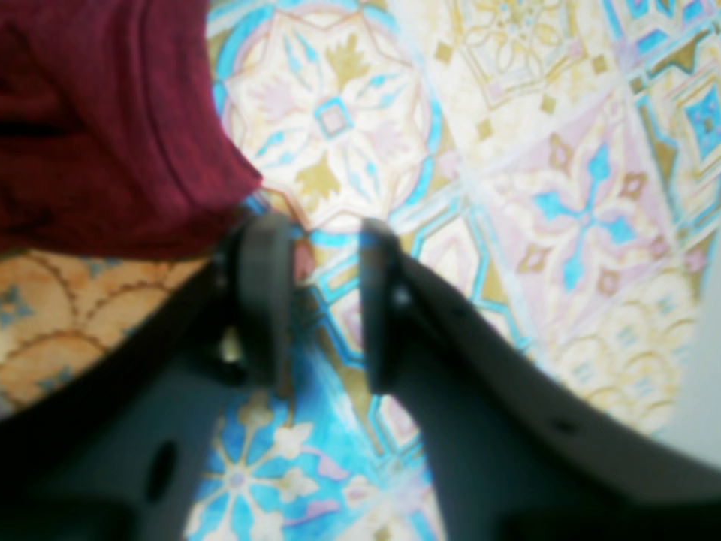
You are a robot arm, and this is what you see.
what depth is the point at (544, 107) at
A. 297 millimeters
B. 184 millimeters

B. 184 millimeters

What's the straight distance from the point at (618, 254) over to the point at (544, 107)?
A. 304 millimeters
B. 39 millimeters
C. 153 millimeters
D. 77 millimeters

D. 77 millimeters

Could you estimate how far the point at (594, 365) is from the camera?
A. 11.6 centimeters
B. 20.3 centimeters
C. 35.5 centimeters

B. 20.3 centimeters

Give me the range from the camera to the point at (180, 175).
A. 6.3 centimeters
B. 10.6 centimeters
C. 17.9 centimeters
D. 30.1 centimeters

B. 10.6 centimeters

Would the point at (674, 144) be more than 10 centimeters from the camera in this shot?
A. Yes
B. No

A. Yes

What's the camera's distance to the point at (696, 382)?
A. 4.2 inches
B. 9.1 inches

B. 9.1 inches

